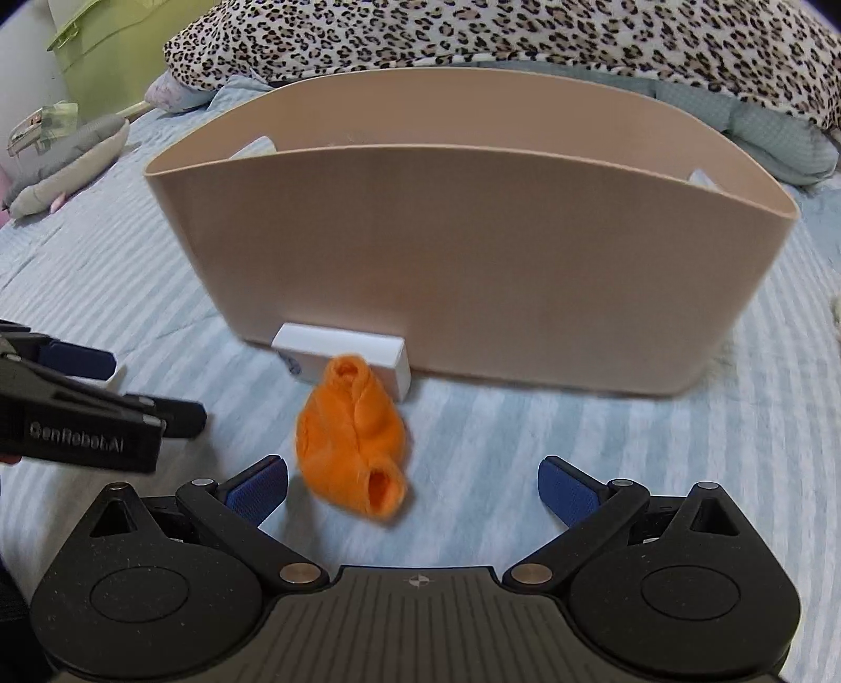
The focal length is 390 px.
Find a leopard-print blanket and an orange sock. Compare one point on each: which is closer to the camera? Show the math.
Leopard-print blanket: at (473, 37), depth ~ 45.1 cm
Orange sock: at (352, 436), depth ~ 13.8 cm
Depths: 13.8 < 45.1
Closer to the camera: orange sock
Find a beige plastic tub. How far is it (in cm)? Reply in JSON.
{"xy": [463, 262], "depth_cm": 12.6}
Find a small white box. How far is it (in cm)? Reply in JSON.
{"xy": [326, 341], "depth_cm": 16.5}
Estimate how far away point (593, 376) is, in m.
0.17
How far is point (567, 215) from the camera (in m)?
0.10
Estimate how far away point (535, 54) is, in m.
0.44
